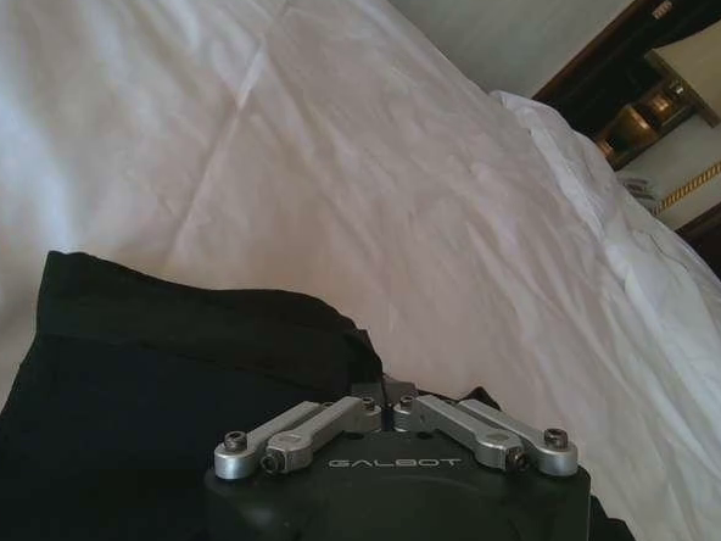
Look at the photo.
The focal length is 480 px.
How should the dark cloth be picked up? Pinch an edge firmly and lift slowly
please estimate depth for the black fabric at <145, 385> 21.1 centimeters.
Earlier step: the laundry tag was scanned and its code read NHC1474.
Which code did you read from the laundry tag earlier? The laundry tag's code was NHC1474.
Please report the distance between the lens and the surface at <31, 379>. 19.2 centimeters.
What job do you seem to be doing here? Handling a dark cloth item on a bed
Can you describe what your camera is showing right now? A dark piece of cloth lies on a bed covered with rumpled white bedding, and my gripper is at the bottom of the view, right up against the cloth. In the upper right corner there is a lamp with a pale shade and some dark wooden furniture, seen at a tilt.
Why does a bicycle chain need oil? Oil reduces friction between the chain's moving parts and helps keep rust away.
